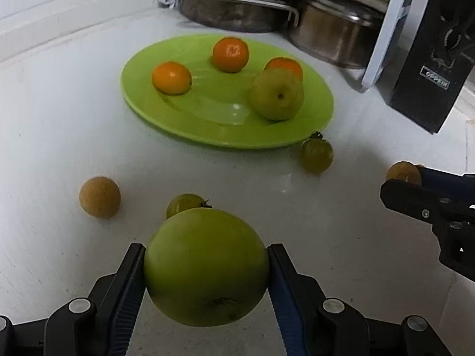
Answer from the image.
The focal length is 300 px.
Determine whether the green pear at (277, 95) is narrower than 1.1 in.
No
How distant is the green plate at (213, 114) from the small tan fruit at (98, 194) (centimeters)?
That's roughly 13.4 cm.
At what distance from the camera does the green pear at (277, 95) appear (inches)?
About 9.5 in.
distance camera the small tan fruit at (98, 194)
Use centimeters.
Roughly 17.8 cm from the viewpoint.
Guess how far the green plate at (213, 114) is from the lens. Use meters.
Roughly 0.266 m from the viewpoint.
